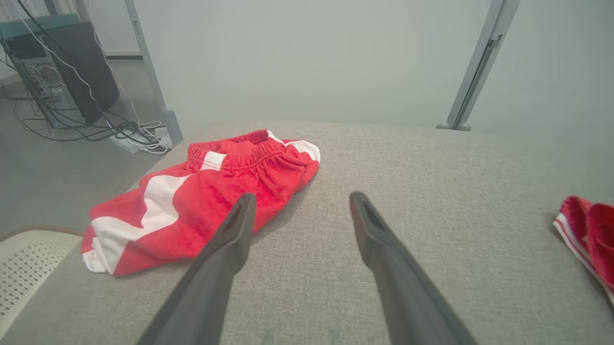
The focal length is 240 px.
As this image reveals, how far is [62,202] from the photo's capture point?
2.760ft

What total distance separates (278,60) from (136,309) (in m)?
0.69

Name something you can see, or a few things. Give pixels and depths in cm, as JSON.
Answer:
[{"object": "computer tower", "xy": [62, 72], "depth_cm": 106.7}]

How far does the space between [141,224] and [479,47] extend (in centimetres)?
86.4

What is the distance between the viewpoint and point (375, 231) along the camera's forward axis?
0.08 m

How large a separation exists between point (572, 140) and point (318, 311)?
1.11 m

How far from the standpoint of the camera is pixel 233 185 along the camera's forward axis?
23.1 cm

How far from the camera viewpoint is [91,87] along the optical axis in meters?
1.24

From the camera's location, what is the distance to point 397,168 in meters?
0.32

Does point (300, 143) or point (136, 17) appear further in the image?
point (136, 17)

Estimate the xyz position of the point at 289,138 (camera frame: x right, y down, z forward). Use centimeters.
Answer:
(-2.8, -4.7, 40.2)

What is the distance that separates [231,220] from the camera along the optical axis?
0.09 meters

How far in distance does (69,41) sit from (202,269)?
1628mm

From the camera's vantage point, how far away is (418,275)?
63mm

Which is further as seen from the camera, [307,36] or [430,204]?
[307,36]

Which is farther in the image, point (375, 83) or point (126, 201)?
point (375, 83)

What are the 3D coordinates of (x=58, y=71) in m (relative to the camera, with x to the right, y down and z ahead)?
(-1.170, -0.454, 1.056)

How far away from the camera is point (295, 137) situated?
0.41m
